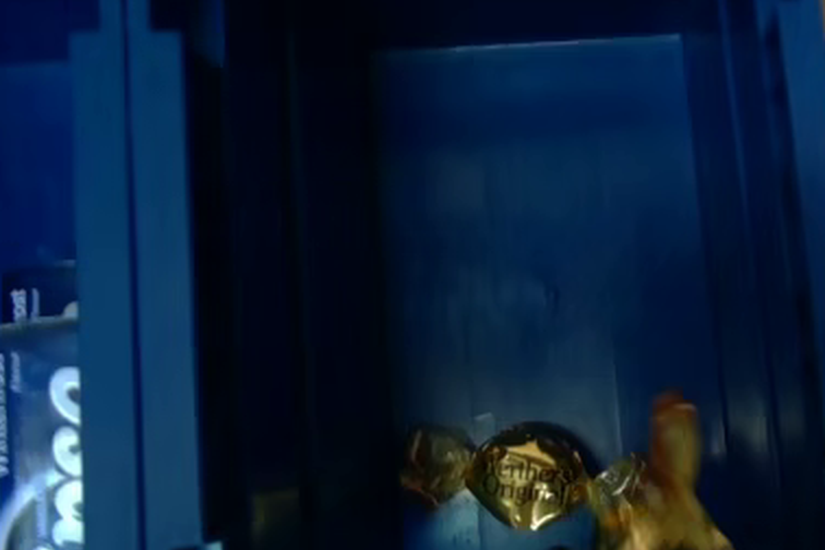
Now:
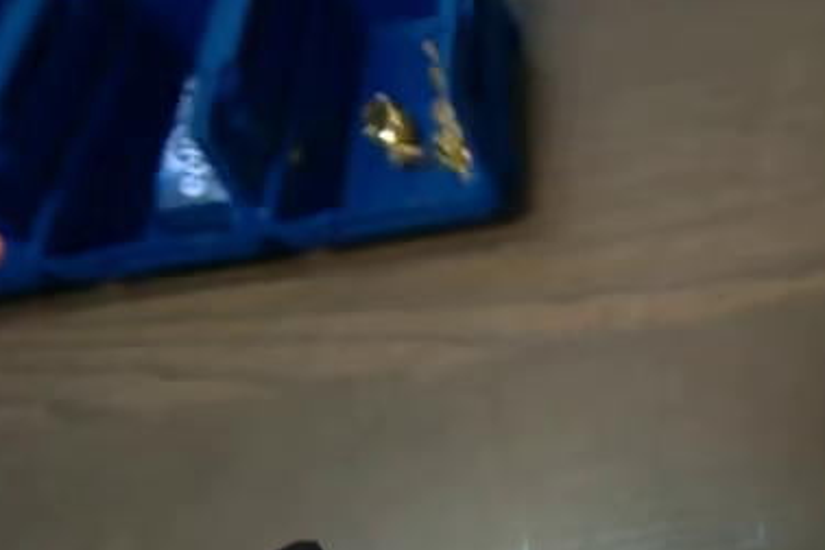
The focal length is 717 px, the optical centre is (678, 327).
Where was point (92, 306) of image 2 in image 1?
out of view
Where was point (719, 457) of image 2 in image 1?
out of view
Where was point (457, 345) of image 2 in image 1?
out of view
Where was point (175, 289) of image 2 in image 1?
out of view
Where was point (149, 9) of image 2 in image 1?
out of view
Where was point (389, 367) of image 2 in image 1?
out of view
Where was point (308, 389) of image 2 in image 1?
out of view
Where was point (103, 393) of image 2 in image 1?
out of view
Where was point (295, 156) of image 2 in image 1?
out of view
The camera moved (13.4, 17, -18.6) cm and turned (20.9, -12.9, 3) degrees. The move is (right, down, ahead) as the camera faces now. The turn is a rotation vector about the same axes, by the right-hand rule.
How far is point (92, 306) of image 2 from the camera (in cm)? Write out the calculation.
Same point in image 1: out of view, so can't triangulate
Depth by eye ≈ 32.9 cm
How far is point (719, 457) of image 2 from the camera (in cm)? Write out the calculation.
Same point in image 1: out of view, so can't triangulate
Depth by eye ≈ 26.5 cm
